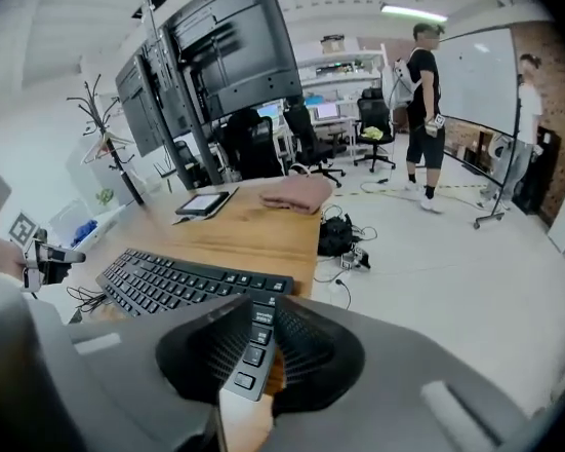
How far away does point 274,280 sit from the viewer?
17.7cm

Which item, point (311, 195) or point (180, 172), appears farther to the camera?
point (180, 172)

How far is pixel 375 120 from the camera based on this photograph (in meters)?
1.864

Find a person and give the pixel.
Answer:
(424, 99)

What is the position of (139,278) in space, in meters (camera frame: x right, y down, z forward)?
(-0.252, 0.097, 0.203)

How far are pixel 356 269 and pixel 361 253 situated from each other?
131mm

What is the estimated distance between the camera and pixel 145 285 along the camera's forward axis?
191mm

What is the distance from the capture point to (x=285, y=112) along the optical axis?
5.176ft

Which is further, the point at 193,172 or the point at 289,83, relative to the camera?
the point at 193,172

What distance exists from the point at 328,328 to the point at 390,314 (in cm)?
96.1

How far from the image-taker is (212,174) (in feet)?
2.182

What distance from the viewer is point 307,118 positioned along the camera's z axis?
1401 mm

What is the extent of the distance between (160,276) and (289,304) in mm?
233

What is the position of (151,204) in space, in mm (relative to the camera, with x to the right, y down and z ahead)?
(-663, -106, 622)

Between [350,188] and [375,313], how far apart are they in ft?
4.717

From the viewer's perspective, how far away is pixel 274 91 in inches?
19.15

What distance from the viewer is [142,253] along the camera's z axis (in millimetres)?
265

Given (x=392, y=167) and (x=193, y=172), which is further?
(x=193, y=172)
